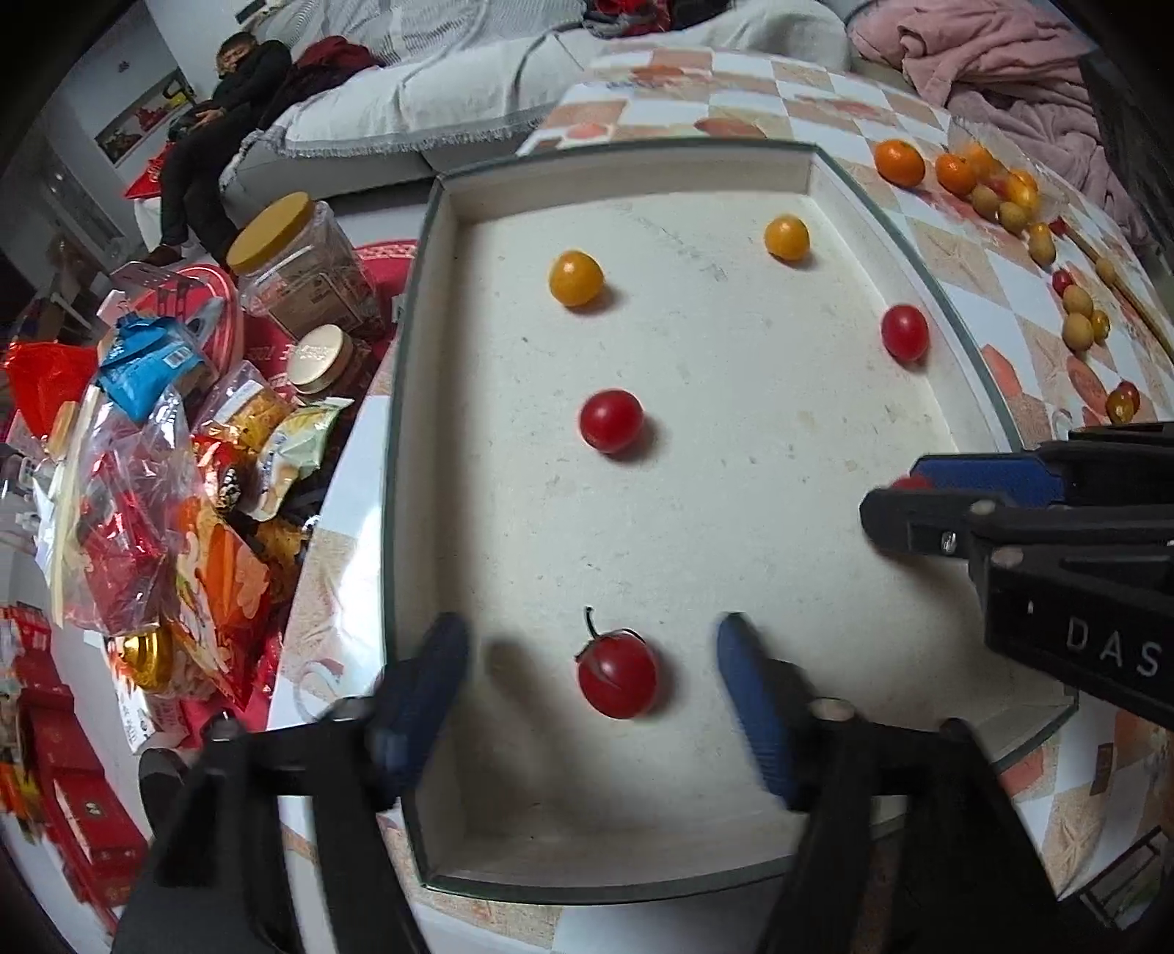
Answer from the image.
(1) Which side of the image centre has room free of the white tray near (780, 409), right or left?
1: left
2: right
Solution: 1
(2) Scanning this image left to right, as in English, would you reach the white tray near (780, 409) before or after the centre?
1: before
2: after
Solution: 2
